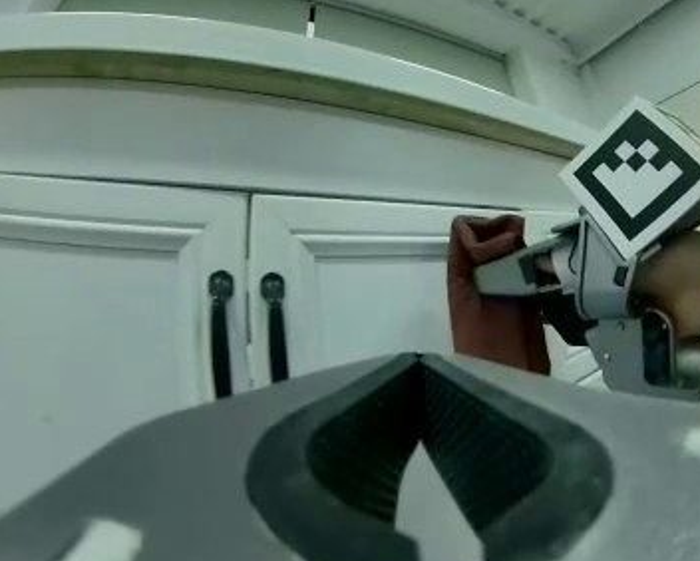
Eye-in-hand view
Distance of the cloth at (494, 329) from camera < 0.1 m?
Nope
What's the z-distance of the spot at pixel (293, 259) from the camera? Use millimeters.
Depth: 239 mm.
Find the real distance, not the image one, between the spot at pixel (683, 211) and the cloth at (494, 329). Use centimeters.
~16.2 cm
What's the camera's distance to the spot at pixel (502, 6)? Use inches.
About 63.0 in.
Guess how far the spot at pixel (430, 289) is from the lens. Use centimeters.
Somewhere near 27.4 cm.
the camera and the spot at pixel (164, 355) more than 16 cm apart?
Yep
